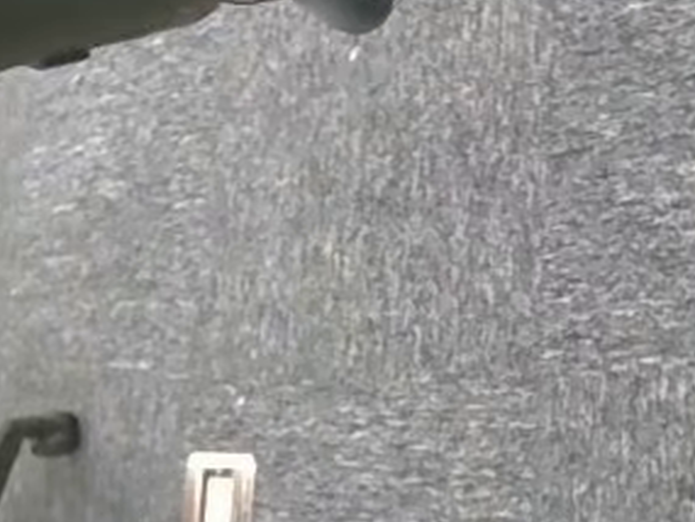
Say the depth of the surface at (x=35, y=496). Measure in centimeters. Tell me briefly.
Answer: The surface at (x=35, y=496) sits about 133.5 centimeters away.
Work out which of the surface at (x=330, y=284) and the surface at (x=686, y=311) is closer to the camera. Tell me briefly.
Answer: The surface at (x=686, y=311).
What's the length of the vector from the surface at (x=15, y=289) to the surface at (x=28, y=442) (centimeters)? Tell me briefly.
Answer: Straight line: 21.8 centimeters.
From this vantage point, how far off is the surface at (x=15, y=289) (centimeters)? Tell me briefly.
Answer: Roughly 148.1 centimeters.
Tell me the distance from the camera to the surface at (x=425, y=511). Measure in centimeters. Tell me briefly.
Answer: I'd estimate 82.1 centimeters.
